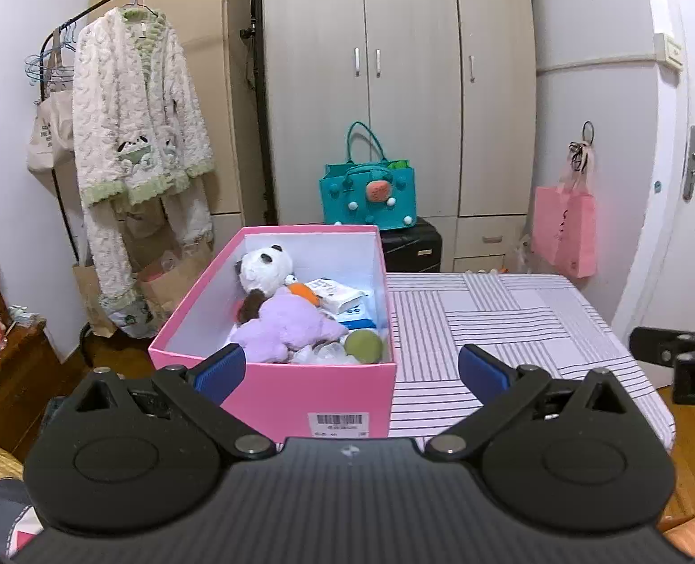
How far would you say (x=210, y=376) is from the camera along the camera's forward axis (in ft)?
0.351

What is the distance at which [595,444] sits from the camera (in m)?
0.047

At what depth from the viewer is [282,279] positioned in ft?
1.482

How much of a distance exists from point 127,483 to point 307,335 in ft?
1.018

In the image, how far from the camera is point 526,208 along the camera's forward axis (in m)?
1.272

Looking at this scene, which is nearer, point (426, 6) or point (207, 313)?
point (207, 313)

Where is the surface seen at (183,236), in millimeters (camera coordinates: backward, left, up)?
(-1203, 650, 177)

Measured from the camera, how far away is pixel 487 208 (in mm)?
1262

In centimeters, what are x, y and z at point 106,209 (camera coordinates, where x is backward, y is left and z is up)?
(-75.4, 68.8, 19.8)

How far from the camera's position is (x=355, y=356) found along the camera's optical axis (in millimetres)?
360

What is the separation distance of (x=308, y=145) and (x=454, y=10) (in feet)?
2.519

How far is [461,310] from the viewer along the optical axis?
474 mm

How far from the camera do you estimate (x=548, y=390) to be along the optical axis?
0.264ft

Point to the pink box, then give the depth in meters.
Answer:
(300,396), 0.245 meters

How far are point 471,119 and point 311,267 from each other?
972 millimetres

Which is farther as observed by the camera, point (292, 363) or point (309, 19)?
point (309, 19)

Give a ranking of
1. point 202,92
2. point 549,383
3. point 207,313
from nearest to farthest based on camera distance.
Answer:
point 549,383
point 207,313
point 202,92

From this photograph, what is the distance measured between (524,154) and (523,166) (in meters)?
0.050
